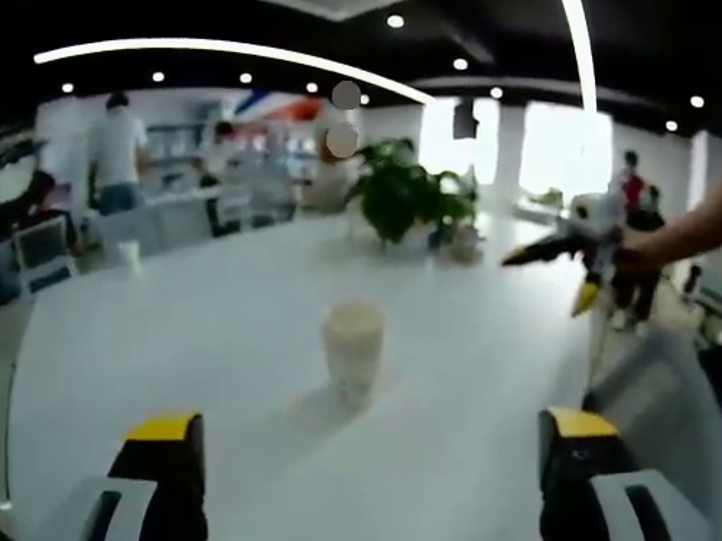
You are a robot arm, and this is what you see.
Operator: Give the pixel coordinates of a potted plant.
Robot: [407, 198]
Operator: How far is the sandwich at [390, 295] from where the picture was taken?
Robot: no sandwich in view
